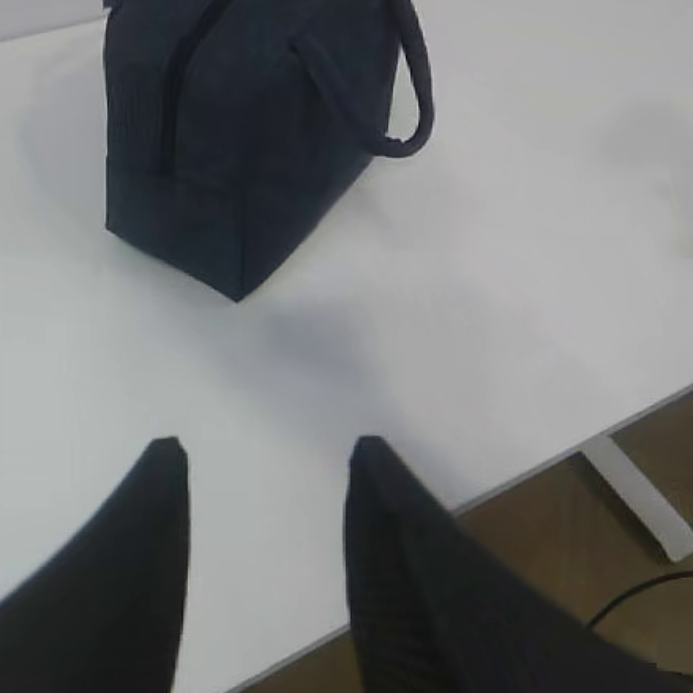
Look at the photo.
distance camera the bag at (254, 44)
Tell me briefly.
Looks like 43.8 cm.
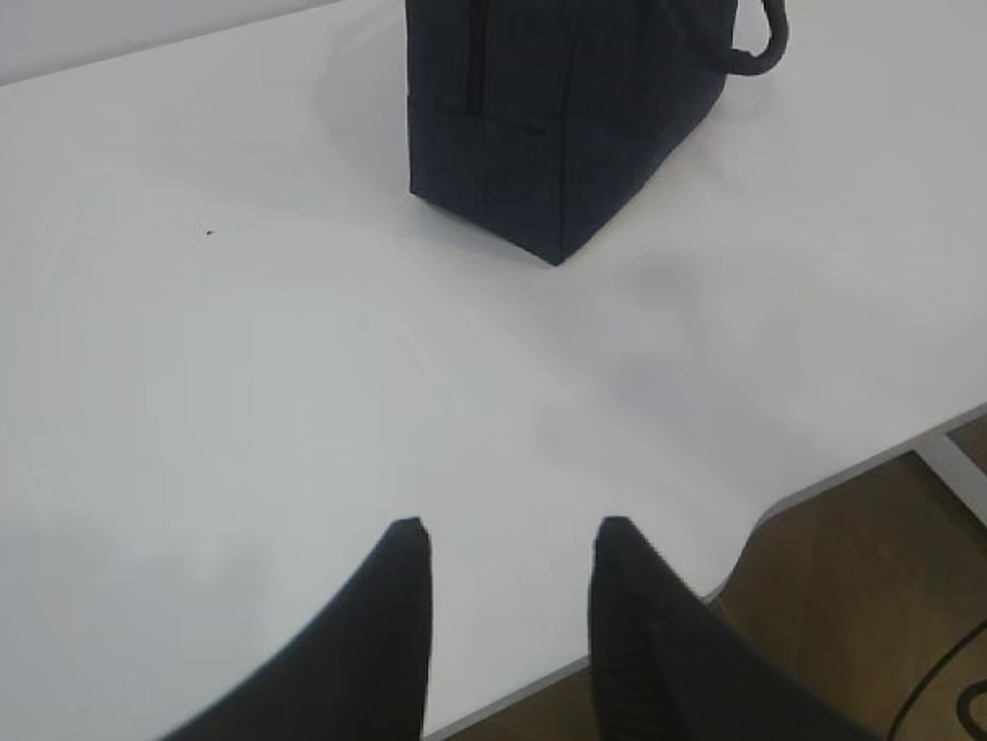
distance camera the zipper
Tell me briefly.
Looks like 43.2 cm.
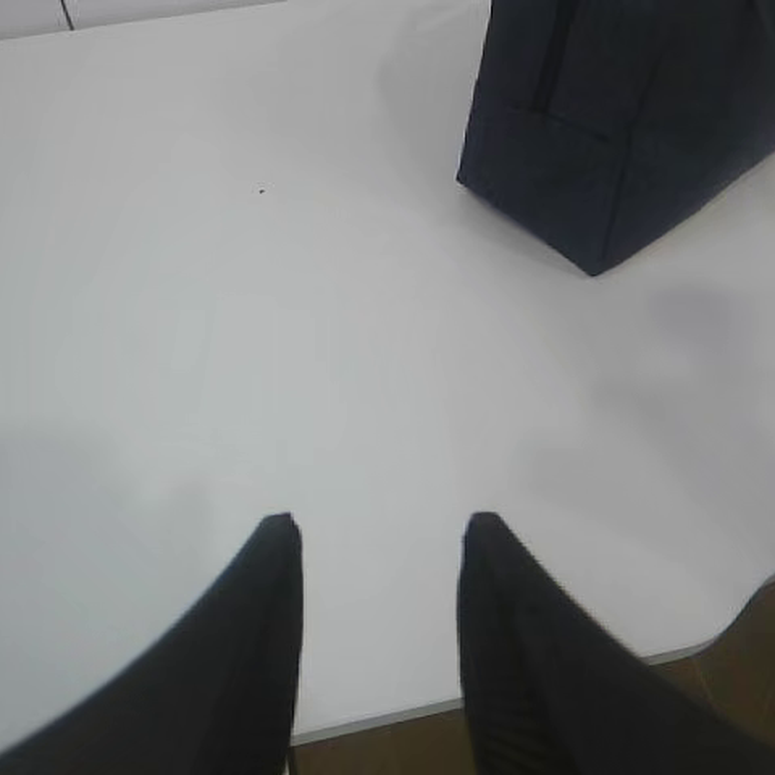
distance camera the zipper
Tell me briefly.
Looks like 41.3 cm.
